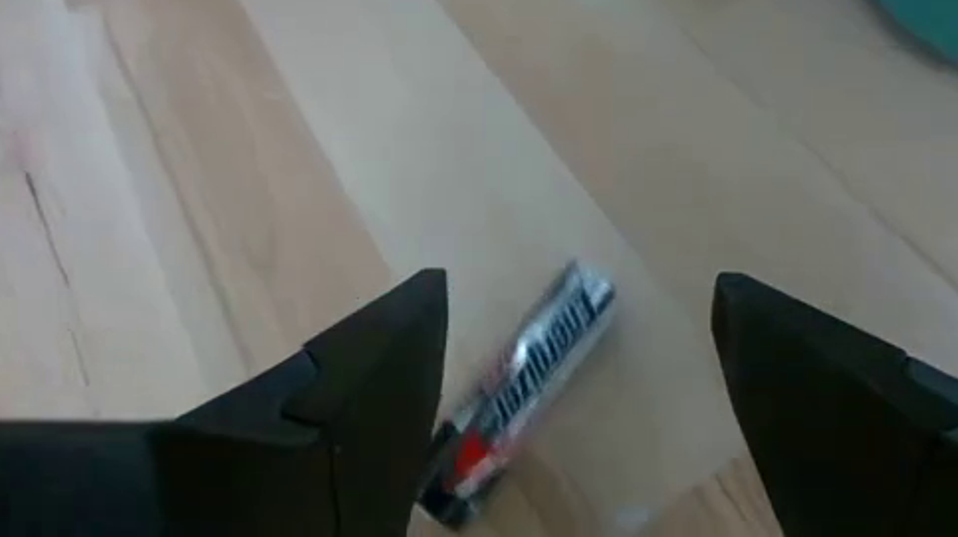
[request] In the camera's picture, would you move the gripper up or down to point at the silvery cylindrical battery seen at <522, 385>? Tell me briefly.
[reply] Down, in the camera frame.
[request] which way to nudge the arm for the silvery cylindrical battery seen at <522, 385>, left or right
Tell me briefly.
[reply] Easy: left.
